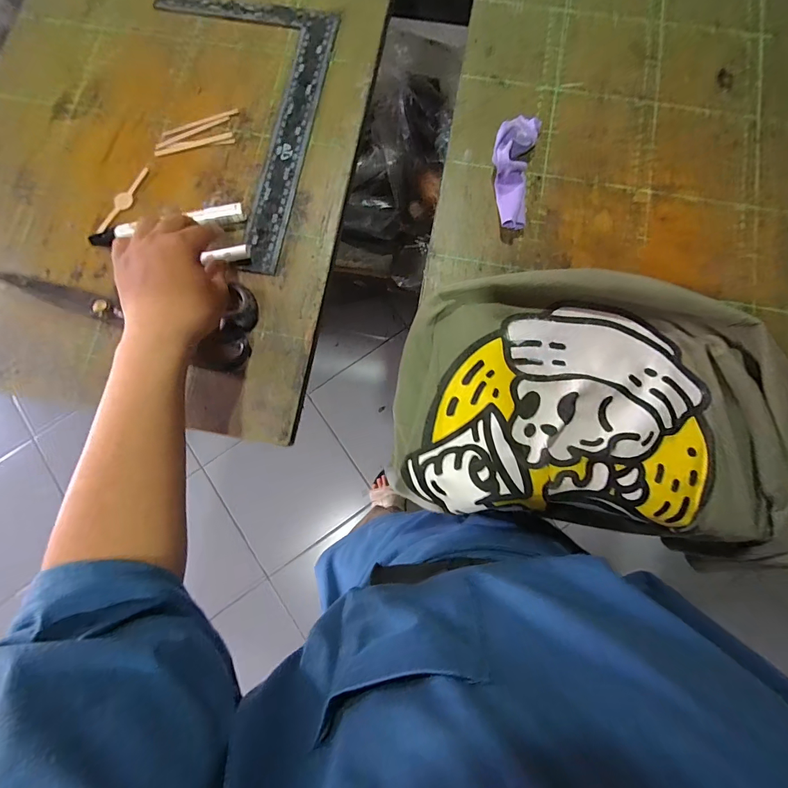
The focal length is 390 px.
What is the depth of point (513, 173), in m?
0.36
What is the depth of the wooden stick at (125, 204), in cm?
39.2
